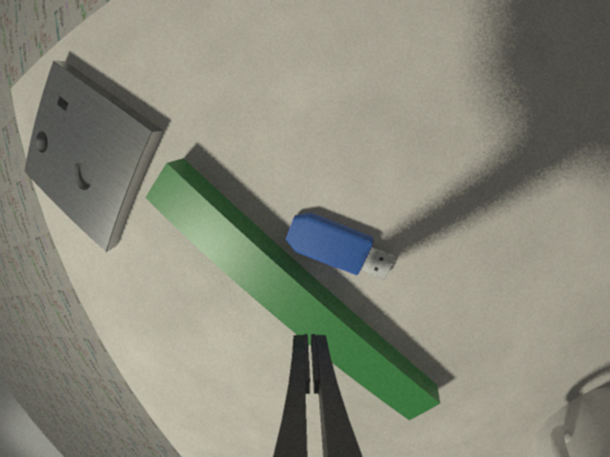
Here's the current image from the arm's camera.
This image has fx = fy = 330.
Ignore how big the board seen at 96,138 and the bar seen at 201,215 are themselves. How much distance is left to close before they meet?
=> 0.5 inches
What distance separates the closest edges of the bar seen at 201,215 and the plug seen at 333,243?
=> 0.2 inches
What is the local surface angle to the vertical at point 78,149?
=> 90°
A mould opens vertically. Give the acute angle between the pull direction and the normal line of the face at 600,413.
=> 89°
